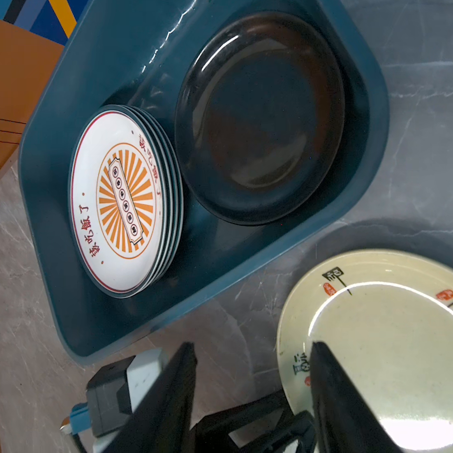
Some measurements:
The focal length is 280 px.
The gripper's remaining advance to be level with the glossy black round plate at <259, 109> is 0.159 m.
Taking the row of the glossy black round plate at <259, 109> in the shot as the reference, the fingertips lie below it.
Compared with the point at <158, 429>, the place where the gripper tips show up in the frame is higher.
